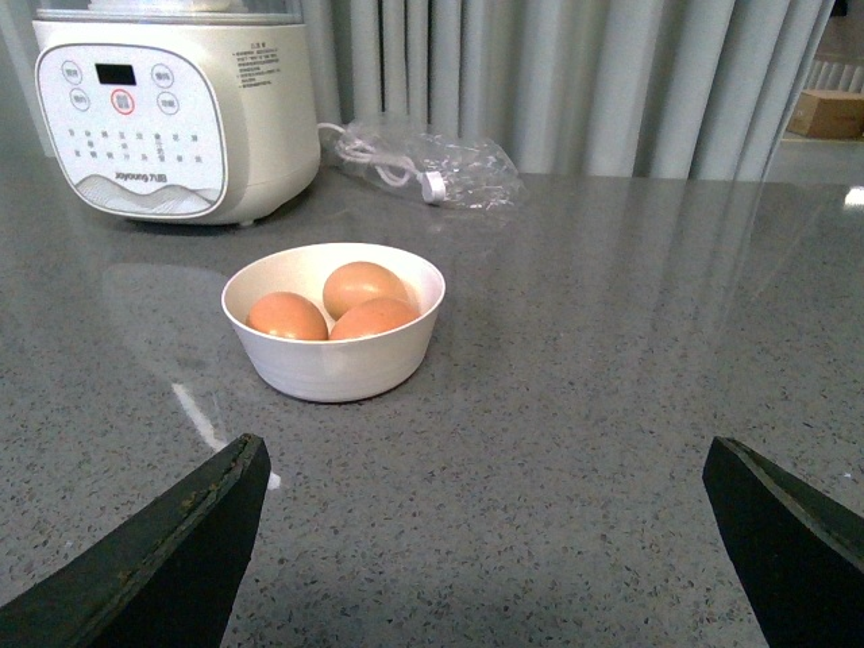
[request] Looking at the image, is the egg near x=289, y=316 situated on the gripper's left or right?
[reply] left
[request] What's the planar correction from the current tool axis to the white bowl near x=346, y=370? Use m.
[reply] 0.050 m to the left, then 0.076 m down
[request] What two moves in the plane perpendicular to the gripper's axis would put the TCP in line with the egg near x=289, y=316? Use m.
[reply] 0.082 m to the left, then 0.063 m down
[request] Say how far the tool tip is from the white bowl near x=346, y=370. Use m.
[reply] roughly 0.165 m
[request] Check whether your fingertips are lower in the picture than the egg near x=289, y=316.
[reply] yes
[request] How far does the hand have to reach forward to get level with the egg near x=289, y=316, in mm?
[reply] roughly 167 mm
